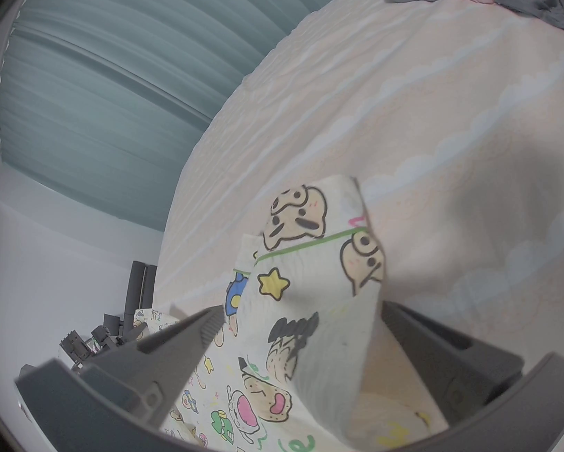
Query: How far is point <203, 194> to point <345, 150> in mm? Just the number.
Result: 399
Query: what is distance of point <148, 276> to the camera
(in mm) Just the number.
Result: 1802
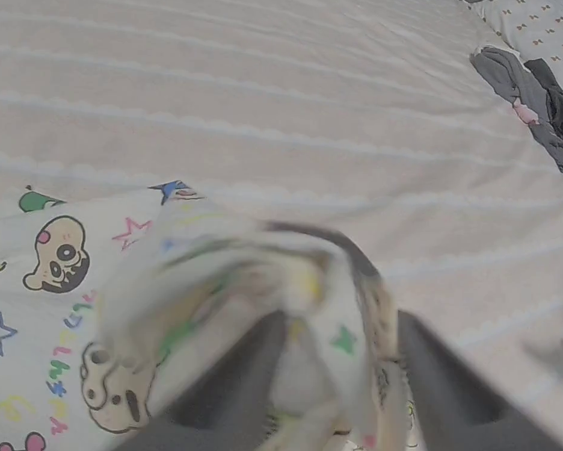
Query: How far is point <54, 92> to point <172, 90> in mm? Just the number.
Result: 129
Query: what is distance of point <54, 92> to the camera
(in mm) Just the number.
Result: 278
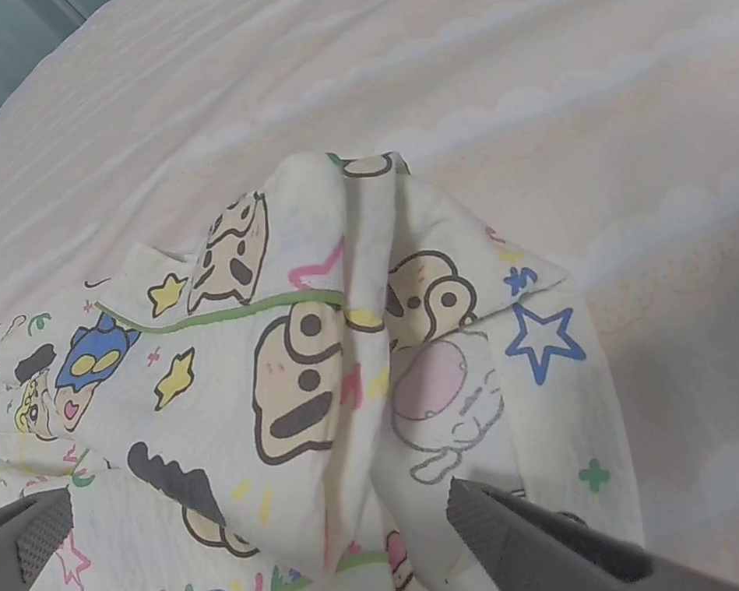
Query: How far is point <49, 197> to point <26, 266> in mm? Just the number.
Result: 90
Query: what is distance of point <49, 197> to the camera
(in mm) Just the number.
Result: 313
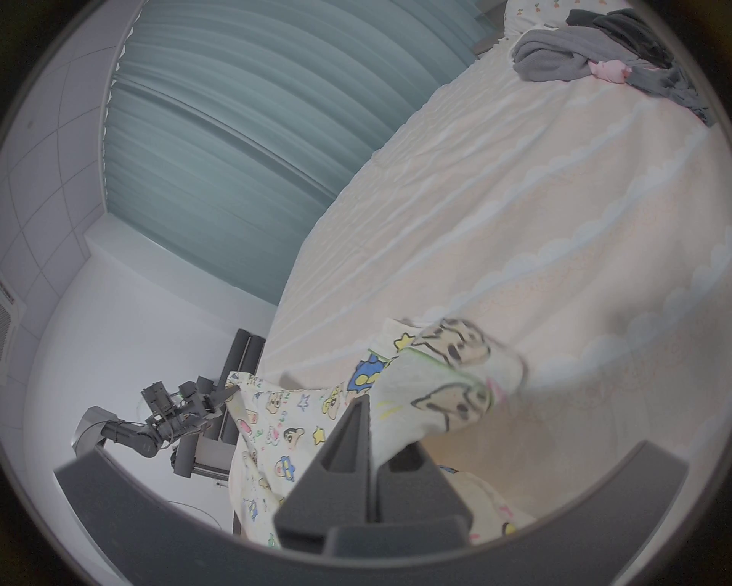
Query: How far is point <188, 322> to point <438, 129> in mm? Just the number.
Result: 2573
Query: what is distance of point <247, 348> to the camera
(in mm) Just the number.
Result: 1968
